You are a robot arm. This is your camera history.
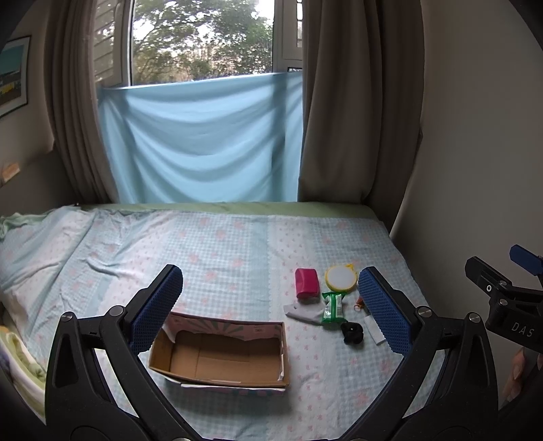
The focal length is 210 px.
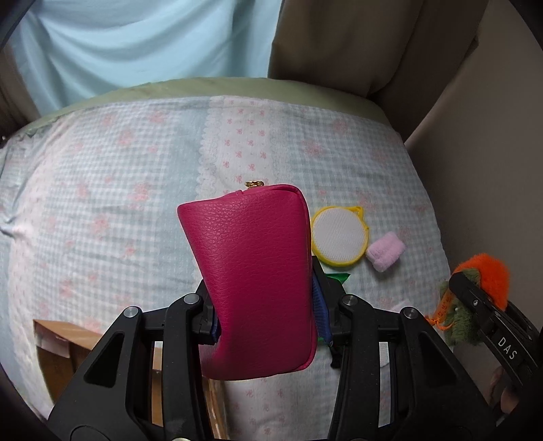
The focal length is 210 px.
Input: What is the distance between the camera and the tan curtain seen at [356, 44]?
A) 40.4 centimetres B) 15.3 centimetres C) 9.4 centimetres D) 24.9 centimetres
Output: A) 40.4 centimetres
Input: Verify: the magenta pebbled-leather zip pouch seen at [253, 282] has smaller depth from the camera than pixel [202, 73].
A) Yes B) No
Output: A) Yes
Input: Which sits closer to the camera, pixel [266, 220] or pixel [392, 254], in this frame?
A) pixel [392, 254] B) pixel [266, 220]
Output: B) pixel [266, 220]
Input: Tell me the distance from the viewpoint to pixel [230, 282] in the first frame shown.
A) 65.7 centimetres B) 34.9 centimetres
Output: A) 65.7 centimetres
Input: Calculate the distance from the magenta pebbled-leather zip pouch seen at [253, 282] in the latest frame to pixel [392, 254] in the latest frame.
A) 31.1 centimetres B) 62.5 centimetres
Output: A) 31.1 centimetres
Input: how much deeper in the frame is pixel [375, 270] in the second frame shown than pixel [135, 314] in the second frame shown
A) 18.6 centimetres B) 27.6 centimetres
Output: B) 27.6 centimetres
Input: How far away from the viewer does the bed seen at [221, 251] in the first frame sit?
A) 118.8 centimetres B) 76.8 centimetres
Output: B) 76.8 centimetres
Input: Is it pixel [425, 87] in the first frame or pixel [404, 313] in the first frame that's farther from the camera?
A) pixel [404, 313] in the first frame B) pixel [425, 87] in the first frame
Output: B) pixel [425, 87] in the first frame
